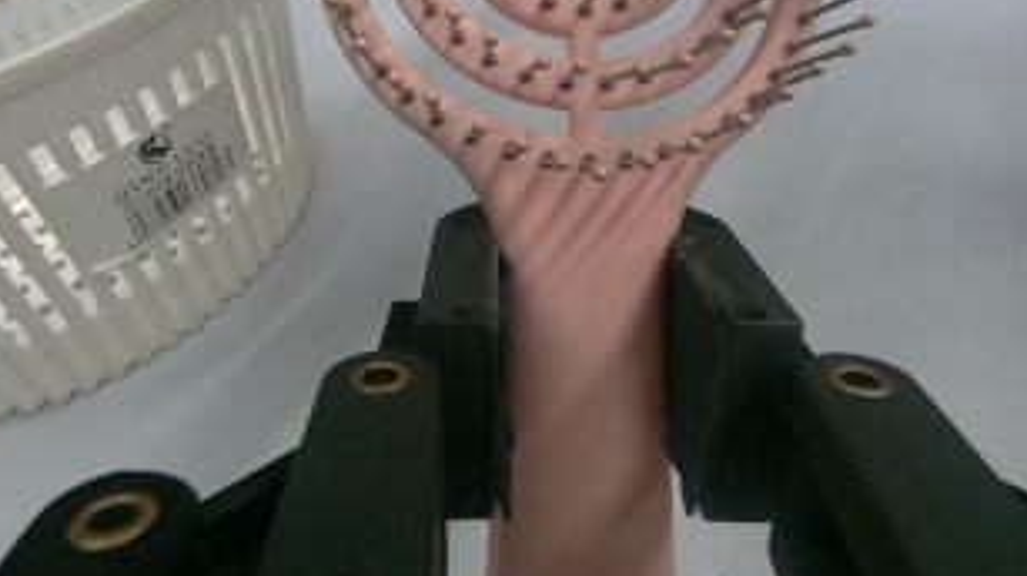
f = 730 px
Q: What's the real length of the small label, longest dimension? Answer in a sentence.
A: I'd say 49 mm.
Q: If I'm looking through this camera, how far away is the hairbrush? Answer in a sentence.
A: It's roughly 79 mm from the lens.
